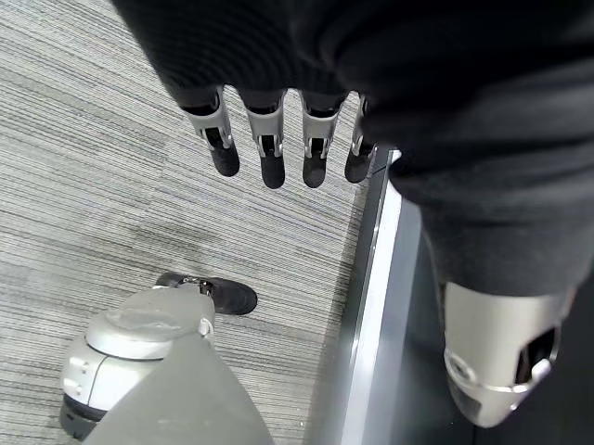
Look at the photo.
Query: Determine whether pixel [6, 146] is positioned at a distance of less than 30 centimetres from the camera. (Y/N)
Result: N
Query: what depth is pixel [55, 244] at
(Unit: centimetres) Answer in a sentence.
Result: It's 45.9 centimetres away.
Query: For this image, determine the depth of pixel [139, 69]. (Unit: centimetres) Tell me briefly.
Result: Estimated at 53.2 centimetres.
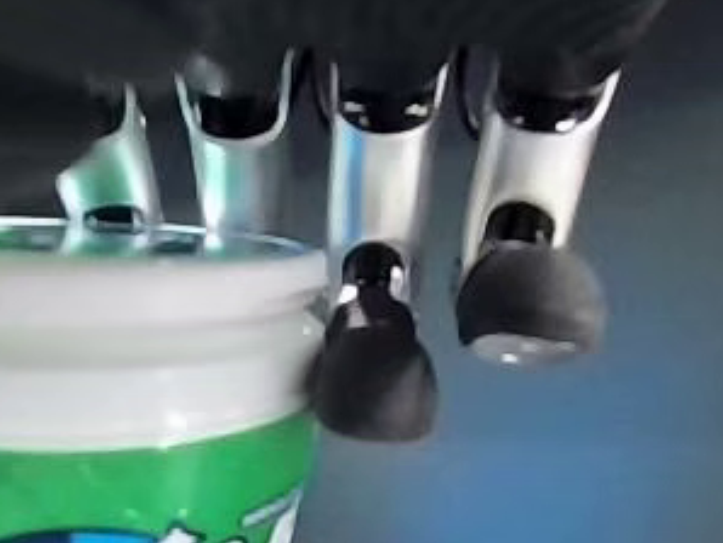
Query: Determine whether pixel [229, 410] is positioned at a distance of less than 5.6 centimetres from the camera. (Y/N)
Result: N
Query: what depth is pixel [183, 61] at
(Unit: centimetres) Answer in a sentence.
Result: It's 6.5 centimetres away.
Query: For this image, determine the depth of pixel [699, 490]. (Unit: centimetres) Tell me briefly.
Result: Estimated at 34.9 centimetres.
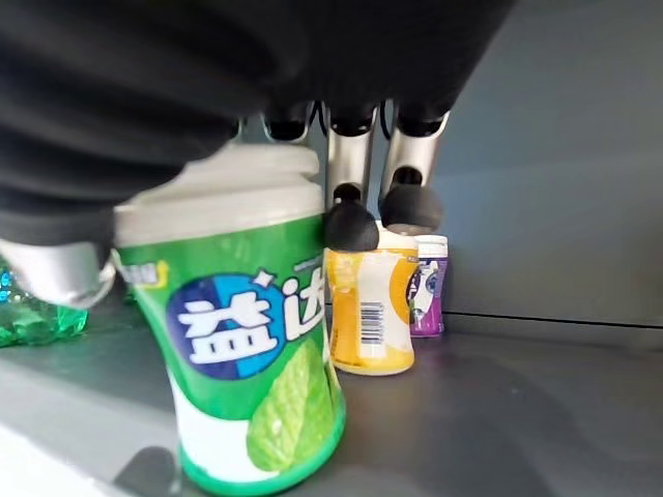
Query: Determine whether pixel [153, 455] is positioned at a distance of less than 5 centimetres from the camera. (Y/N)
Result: N
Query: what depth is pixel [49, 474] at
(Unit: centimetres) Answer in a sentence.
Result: It's 10.4 centimetres away.
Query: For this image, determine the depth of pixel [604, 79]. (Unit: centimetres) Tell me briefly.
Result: Estimated at 25.2 centimetres.
